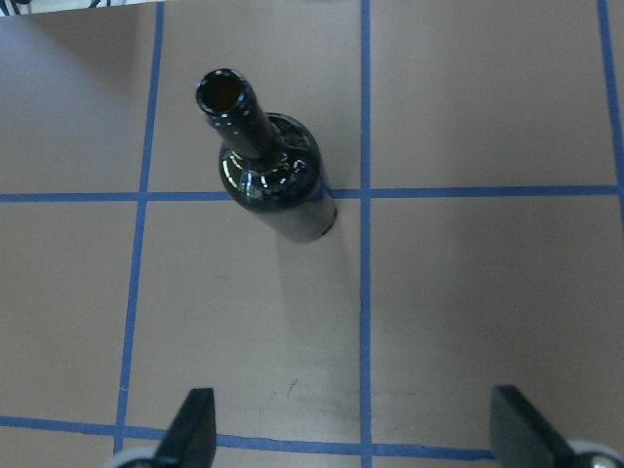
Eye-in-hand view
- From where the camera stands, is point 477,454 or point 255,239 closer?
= point 477,454
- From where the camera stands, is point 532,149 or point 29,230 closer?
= point 532,149
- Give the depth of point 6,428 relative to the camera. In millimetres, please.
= 453
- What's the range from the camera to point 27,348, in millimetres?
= 471
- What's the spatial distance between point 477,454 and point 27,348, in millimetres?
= 454
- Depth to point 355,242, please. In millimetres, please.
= 443
